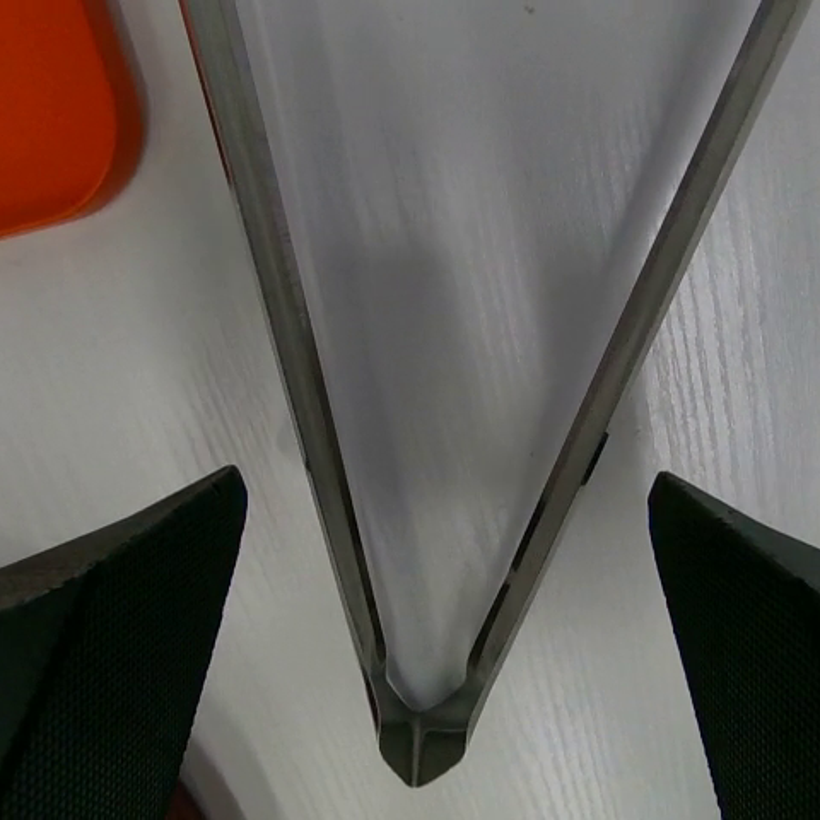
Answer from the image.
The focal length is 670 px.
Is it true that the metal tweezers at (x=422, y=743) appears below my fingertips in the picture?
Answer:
Yes
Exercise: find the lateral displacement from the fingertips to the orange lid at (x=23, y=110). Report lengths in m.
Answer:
0.090 m left
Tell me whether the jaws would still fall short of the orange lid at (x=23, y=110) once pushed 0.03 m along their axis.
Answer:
Yes
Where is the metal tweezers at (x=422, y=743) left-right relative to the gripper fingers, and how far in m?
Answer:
0.007 m left
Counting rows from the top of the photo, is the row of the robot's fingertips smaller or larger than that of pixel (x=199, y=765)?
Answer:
Smaller
